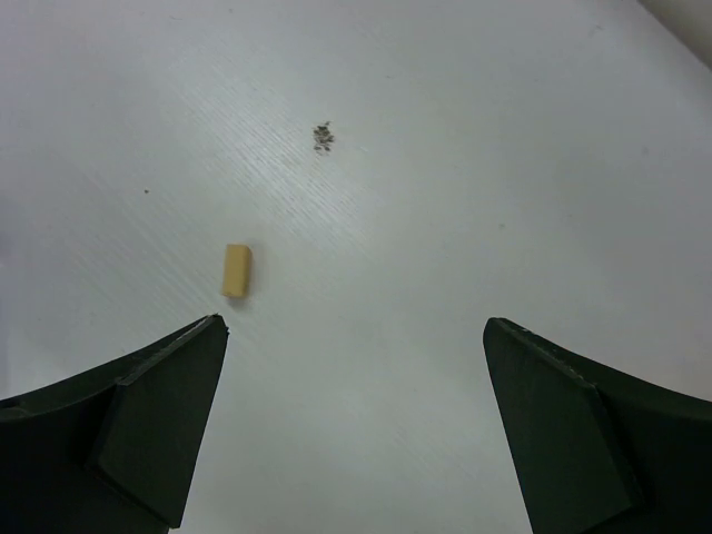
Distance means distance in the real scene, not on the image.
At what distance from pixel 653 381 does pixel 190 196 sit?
34.6 cm

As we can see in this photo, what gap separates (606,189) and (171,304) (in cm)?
31.6

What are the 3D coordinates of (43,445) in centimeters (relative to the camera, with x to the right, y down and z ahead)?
(-4.6, 2.7, 6.5)

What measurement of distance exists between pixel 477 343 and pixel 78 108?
1.021 ft

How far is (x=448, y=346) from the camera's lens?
29.6 cm

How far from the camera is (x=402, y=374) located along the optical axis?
29.1cm

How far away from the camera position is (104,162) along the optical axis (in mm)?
287

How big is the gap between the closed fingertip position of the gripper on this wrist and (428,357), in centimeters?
15.9

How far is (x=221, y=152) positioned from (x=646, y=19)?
1.122ft

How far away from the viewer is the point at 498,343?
133mm

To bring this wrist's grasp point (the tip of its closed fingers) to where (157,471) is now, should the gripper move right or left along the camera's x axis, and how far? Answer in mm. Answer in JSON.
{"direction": "left", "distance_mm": 45}

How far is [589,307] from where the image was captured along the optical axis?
308 millimetres

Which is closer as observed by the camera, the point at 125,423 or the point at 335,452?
the point at 125,423

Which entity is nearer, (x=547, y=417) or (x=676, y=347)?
(x=547, y=417)

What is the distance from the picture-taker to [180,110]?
296mm

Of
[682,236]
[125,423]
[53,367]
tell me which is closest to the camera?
[125,423]

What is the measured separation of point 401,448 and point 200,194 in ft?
0.700

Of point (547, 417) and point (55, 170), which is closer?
point (547, 417)

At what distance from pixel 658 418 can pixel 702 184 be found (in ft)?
1.163

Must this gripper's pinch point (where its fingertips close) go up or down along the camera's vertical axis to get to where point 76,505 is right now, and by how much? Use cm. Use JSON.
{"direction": "down", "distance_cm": 2.0}

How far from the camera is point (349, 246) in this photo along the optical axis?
297 mm

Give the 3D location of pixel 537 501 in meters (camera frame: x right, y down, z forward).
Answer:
(0.045, 0.057, 0.106)

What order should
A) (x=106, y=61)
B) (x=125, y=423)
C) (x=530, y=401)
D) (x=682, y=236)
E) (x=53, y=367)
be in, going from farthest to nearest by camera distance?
(x=682, y=236), (x=106, y=61), (x=53, y=367), (x=530, y=401), (x=125, y=423)

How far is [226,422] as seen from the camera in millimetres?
277

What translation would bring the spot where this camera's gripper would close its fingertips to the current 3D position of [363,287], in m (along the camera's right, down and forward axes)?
(0.007, -0.006, 0.145)

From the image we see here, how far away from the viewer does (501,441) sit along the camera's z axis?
0.292 meters

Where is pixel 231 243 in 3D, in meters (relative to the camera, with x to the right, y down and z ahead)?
(-0.079, -0.015, 0.289)
